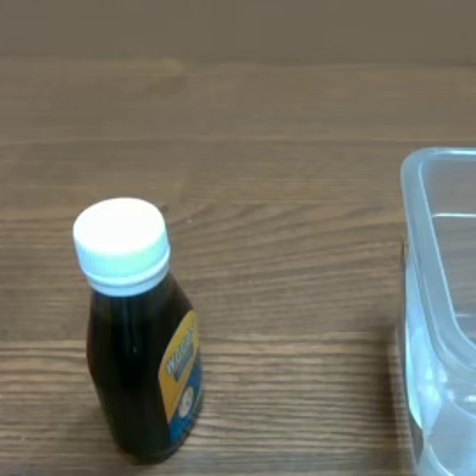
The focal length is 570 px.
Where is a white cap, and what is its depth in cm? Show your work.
Location: (118, 227)
Edge pixels: (77, 256), (165, 238)
Size in the image = √((165 - 77)² + (256 - 238)²) = 90 px
Actual size ≈ 2.8 cm
Depth = focal length × actual size / size in the image = 570 × 2.8 / 90 = 17.7 cm
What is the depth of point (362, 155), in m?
0.446
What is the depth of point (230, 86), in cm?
52.4
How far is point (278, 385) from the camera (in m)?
0.282
